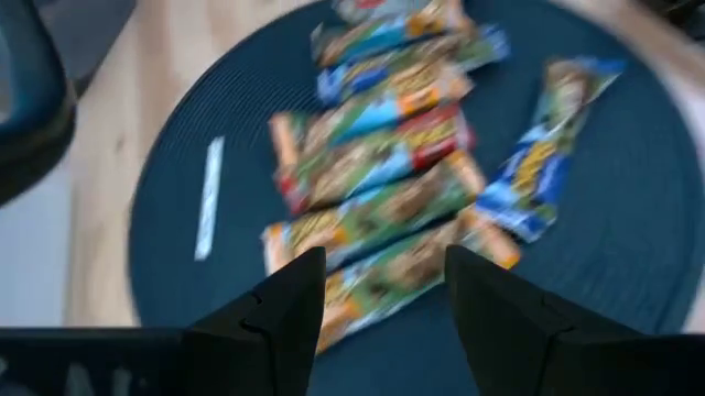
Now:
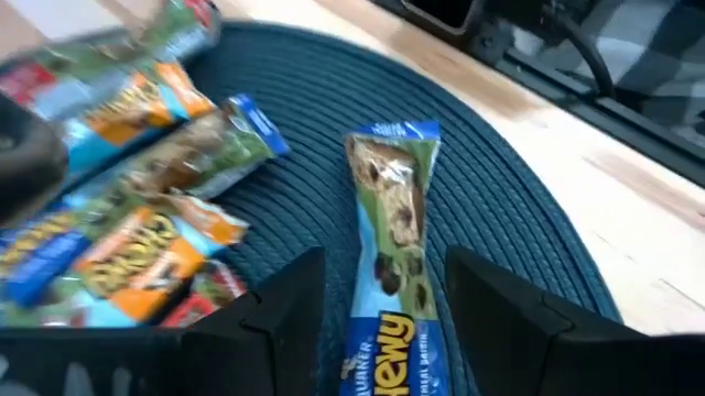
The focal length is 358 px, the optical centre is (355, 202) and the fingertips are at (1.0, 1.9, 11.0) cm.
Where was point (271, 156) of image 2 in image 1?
[498, 59]
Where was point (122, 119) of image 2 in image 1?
[420, 22]
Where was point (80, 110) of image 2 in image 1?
[404, 12]
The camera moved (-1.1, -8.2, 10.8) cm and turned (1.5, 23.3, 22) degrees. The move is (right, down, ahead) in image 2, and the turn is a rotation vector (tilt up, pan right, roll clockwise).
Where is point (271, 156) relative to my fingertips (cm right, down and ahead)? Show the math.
In image 1: (498, 59)
Lens distortion: small
Without the rotation = (498, 59) rotated by (-1.5, -23.3, -22) degrees = (291, 62)
Disparity in y = 62 - 156 = -94 px
Pixels from centre = 62 - 202 = -140 px
Depth = (focal length · move down - pixels from centre · move ahead) / disparity = (358 · (-8.2) - (-140) · 10.8) / (-94) = (-2935.6 - (-1512)) / (-94) = -1423.6 / (-94) = 15.1 cm
Right of the camera = (x - centre x) · depth / focal length = (271 - 355) · 15.1 / 358 = -3.5 cm
Down from the camera = (y - centre y) · depth / focal length = (156 - 202) · 15.1 / 358 = -1.9 cm
From the fingertips = (right, down, depth) - fingertips = (-3.5, -1.9, 15.1) - (1.0, 1.9, 11.0) = (-4.5, -3.8, 4.1) cm
If I closed now, would that point be between the fingertips? no
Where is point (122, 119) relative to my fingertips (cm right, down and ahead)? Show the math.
In image 1: (420, 22)
Lens distortion: small
Without the rotation = (420, 22) rotated by (-1.5, -23.3, -22) degrees = (202, 42)
Disparity in x = 202 - 122 = 80 px
Pixels from centre = 202 - 355 = -153 px
Depth = (focal length · move right - pixels from centre · move ahead) / disparity = (358 · (-1.1) - (-153) · 10.8) / 80 = (-393.8 - (-1652.4)) / 80 = 1258.6 / 80 = 15.7 cm
Right of the camera = (x - centre x) · depth / focal length = (122 - 355) · 15.7 / 358 = -10.2 cm
Down from the camera = (y - centre y) · depth / focal length = (119 - 202) · 15.7 / 358 = -3.6 cm
From the fingertips = (right, down, depth) - fingertips = (-10.2, -3.6, 15.7) - (1.0, 1.9, 11.0) = (-11.2, -5.5, 4.7) cm
If I closed now, would that point be between the fingertips? no
